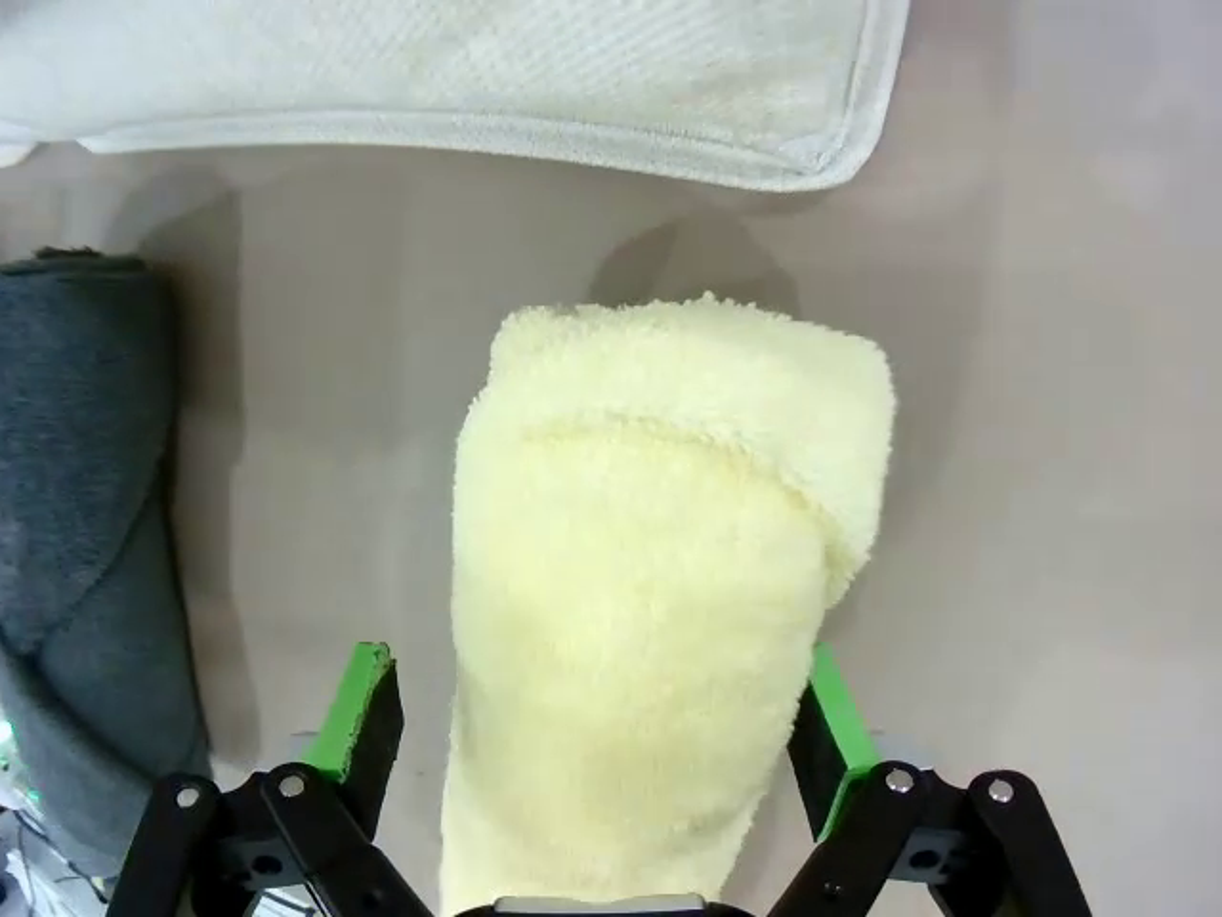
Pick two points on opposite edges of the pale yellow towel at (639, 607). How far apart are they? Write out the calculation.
Physical span ≈ 6.3 cm
Edge pixels: (451, 601), (825, 614)
Span in pixels = sqrt((825 - 451)^2 + (614 - 601)^2) = 374 px
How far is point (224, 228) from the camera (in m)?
0.18
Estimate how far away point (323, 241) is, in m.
0.17
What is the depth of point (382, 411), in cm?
18.3
